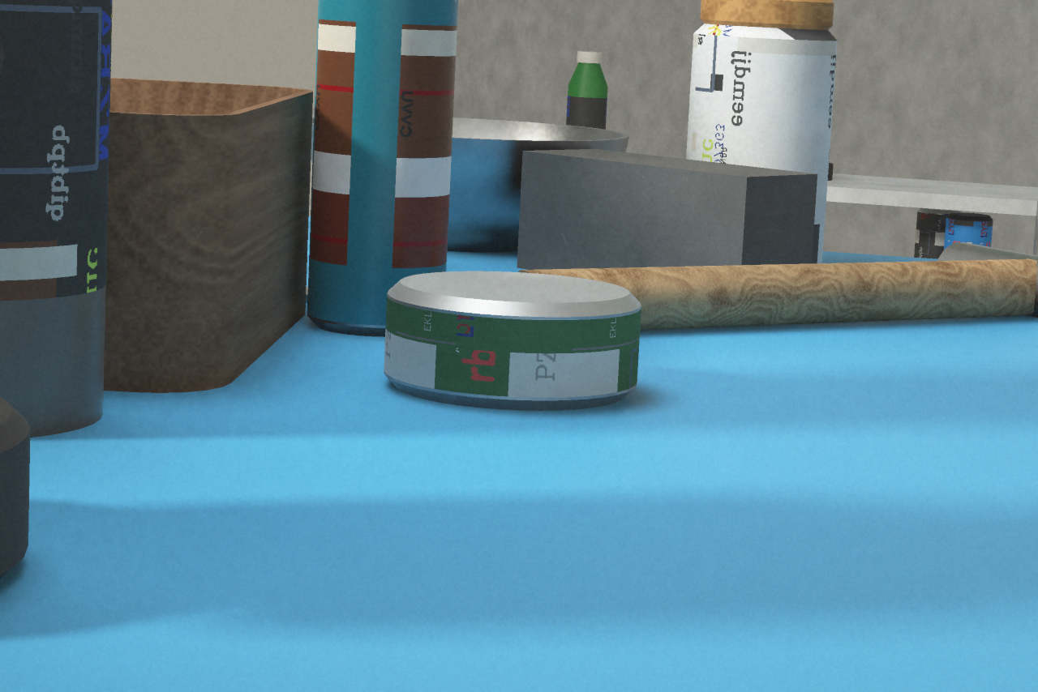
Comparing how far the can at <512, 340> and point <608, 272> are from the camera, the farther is point <608, 272>.
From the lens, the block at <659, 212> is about 42 inches away.
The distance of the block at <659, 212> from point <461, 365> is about 13 inches.
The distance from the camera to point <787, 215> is 41 inches.
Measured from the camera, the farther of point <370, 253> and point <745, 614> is point <370, 253>.
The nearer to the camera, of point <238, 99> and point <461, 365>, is point <461, 365>.
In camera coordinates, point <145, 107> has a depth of 38 inches.
